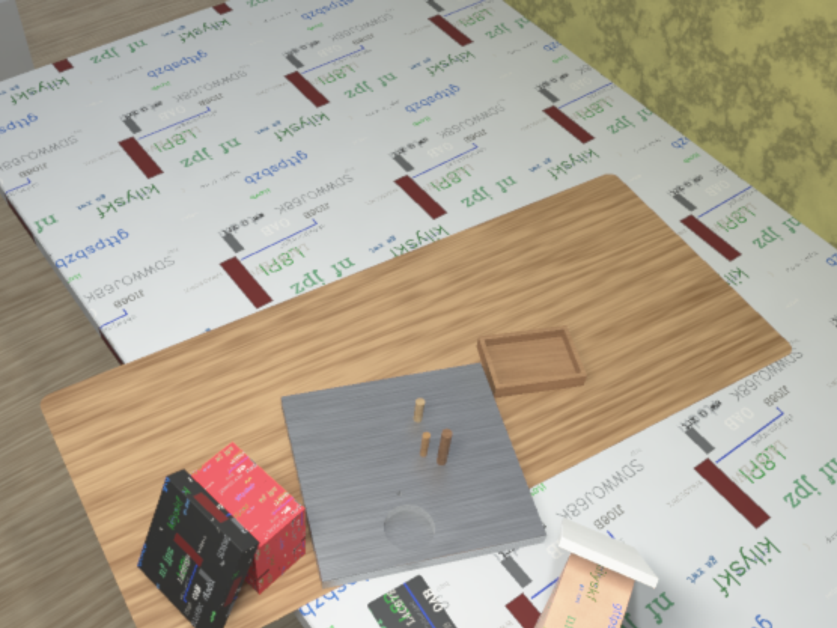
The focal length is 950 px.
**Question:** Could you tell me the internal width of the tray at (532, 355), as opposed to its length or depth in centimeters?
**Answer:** 5

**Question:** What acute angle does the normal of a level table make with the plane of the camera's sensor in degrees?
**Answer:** 50

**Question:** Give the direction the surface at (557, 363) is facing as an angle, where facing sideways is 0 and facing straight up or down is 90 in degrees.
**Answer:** 90

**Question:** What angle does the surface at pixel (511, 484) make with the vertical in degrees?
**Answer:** 90

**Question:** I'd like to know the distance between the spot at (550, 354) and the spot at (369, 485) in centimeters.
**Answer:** 24

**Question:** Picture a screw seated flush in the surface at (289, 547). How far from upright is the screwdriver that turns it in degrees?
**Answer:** 90

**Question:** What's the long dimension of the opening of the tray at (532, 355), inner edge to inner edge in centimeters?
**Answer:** 8

